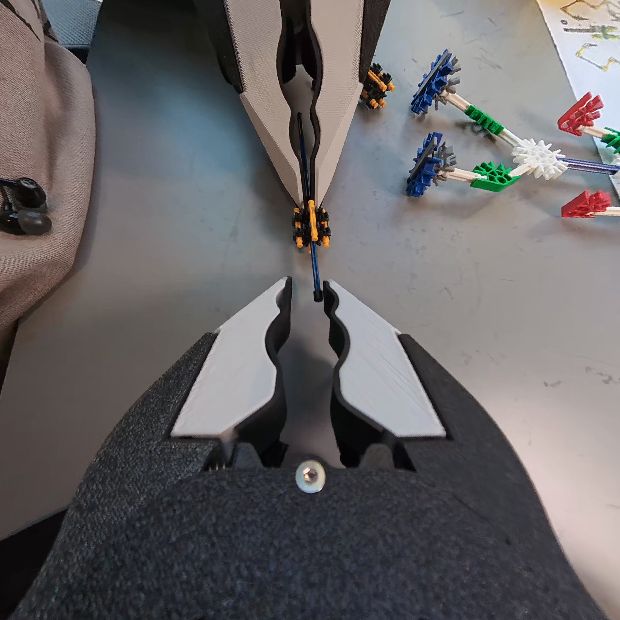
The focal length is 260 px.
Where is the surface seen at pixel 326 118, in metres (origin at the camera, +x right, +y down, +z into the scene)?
(0.009, -0.100, 0.136)

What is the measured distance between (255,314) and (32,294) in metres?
0.135

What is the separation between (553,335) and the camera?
171 millimetres

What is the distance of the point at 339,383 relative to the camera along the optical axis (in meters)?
0.076

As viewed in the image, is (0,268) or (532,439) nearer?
(0,268)

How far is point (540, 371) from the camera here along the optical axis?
0.537 feet

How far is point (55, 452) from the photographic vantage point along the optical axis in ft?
0.432

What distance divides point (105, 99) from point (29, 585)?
279 millimetres

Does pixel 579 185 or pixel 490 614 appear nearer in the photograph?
pixel 490 614

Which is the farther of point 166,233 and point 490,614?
point 166,233

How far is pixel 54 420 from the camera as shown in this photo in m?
0.135

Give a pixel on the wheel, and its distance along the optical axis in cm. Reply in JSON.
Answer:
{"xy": [311, 229], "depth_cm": 15.3}

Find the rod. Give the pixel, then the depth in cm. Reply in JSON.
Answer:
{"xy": [315, 268], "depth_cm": 15.3}

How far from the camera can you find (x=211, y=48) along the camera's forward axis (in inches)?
8.33

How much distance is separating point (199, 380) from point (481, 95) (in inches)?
12.16

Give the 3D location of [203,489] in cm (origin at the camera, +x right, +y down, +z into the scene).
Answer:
(-2.0, 3.4, 5.0)

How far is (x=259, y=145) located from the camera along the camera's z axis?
7.53 inches

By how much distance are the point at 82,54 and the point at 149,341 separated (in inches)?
10.07

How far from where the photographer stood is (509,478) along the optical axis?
0.056 metres
